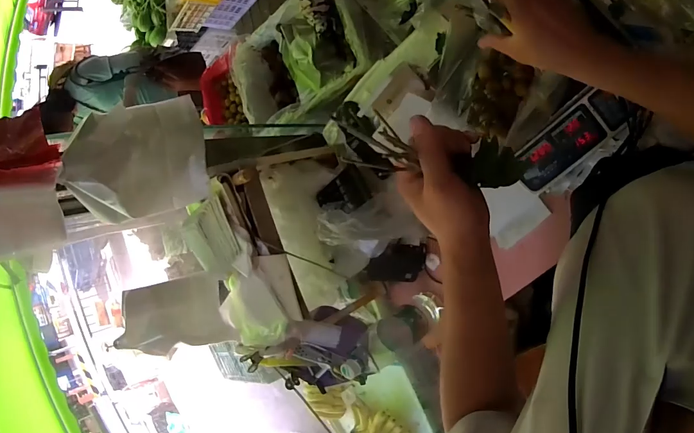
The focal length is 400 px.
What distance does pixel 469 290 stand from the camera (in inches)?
15.48

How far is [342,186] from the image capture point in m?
0.91

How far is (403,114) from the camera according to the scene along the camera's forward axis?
70.0 centimetres

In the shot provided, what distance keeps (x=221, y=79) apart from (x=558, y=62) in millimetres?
1373

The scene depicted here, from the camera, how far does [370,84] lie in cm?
90.4

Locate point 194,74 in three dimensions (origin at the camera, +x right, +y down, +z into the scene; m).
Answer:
(-0.717, -0.617, 1.626)

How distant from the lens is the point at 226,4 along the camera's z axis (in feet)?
8.27

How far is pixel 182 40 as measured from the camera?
280.7cm

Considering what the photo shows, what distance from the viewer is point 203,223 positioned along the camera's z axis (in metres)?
0.78

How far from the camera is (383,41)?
1.04 metres

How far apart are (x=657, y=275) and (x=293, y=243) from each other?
2.586 ft

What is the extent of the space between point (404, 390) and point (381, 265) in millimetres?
638

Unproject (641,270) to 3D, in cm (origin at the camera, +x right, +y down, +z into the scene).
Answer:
(23.9, 5.0, 25.7)

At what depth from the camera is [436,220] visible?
0.38 metres

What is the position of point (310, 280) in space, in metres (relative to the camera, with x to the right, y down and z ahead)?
(-0.090, 0.156, 0.955)

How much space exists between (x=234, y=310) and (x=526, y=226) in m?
0.66

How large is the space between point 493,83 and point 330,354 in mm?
673
